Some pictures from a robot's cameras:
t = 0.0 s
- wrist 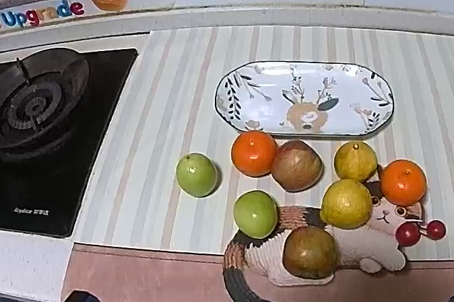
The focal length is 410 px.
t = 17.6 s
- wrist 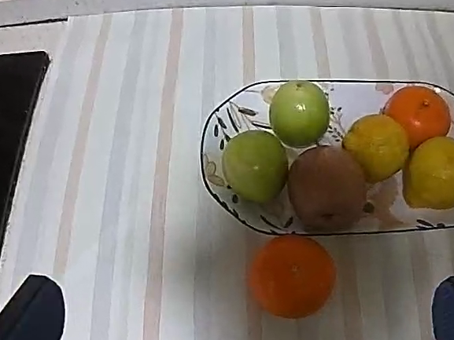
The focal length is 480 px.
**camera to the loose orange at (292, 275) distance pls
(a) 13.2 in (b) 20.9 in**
(a) 13.2 in

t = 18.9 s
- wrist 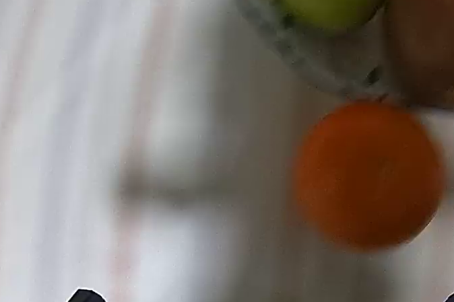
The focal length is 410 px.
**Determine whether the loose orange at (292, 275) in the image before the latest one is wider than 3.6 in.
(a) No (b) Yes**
(a) No

